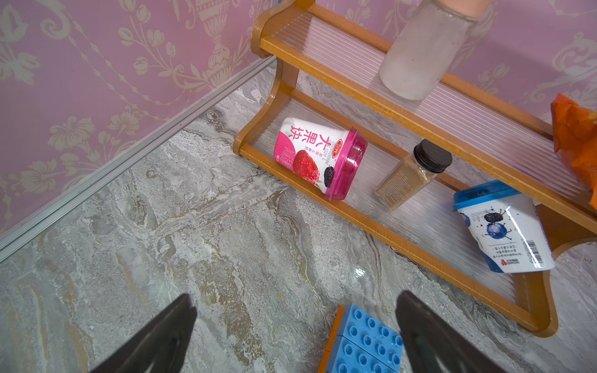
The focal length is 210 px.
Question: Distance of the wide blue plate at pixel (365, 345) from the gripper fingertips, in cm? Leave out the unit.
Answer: 16.8

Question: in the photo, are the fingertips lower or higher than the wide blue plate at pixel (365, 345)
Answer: higher

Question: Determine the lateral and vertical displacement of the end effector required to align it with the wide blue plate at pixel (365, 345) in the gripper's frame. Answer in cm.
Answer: 7.0 right, 14.2 down

